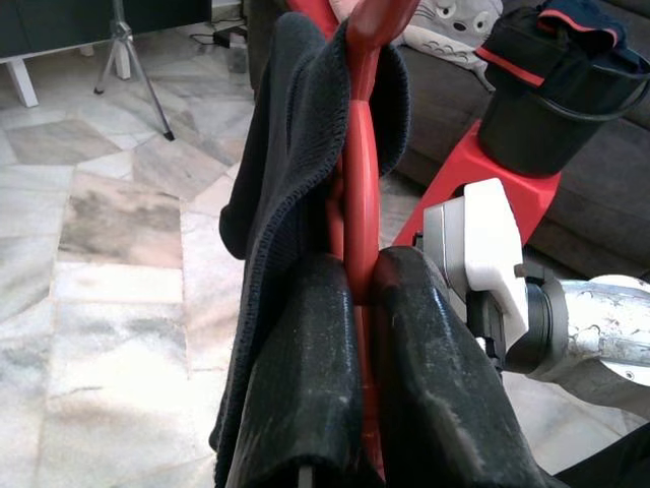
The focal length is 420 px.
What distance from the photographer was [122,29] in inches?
51.96

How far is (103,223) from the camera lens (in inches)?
45.83

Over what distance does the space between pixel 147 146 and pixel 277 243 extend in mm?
1523

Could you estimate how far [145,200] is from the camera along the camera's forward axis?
125.7 centimetres

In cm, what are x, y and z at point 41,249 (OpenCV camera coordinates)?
(-74.2, 1.6, 106.4)

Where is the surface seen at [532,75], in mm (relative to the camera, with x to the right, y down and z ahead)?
(398, -325, 794)

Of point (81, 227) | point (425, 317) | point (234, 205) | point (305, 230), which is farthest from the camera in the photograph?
point (81, 227)

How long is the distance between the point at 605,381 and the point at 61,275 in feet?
3.761

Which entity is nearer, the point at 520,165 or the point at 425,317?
the point at 425,317

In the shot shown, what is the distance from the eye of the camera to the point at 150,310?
1.013 metres

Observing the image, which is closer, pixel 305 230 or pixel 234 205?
pixel 305 230

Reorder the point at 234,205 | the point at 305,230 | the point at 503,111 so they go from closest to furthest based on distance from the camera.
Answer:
the point at 305,230
the point at 234,205
the point at 503,111

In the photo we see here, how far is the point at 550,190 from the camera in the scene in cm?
95.4

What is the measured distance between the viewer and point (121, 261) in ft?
3.575

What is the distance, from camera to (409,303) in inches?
2.62

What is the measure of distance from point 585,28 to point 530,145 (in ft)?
0.809

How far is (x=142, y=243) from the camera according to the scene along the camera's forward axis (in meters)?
1.143

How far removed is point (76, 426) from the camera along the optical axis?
815mm

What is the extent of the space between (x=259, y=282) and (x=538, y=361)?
0.204m

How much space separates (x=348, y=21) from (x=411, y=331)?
0.058 m

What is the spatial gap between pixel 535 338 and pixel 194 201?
1.219 meters

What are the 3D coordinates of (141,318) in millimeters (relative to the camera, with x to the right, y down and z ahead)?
(-449, 182, 994)

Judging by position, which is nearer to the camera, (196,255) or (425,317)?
(425,317)
